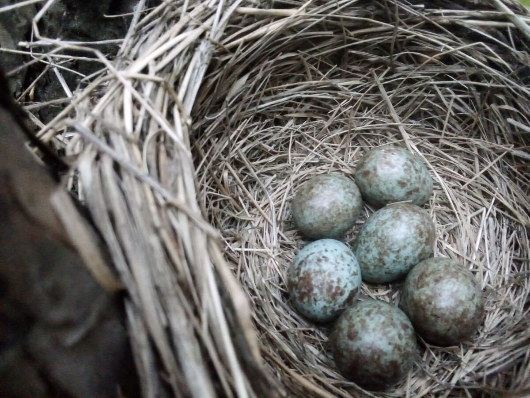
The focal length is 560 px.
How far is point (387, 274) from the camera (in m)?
0.16
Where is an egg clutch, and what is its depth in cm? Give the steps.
Pixel: (378, 260)
Edge pixels: (359, 160), (403, 376)
Apparent size = √((403 - 359)² + (376 - 160)²) = 220 px
Physical size ≈ 6.1 cm
Distance = focal length · physical size / apparent size = 560 · 6.1 / 220 = 15.5 cm
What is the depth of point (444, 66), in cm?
17.8
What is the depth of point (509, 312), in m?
0.16
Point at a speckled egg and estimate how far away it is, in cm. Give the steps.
Pixel: (373, 344)
Edge pixels: (360, 303), (387, 385)
Apparent size = √((387 - 360)² + (385 - 303)²) = 86 px
Physical size ≈ 2.2 cm
Distance = focal length · physical size / apparent size = 560 · 2.2 / 86 = 14.3 cm
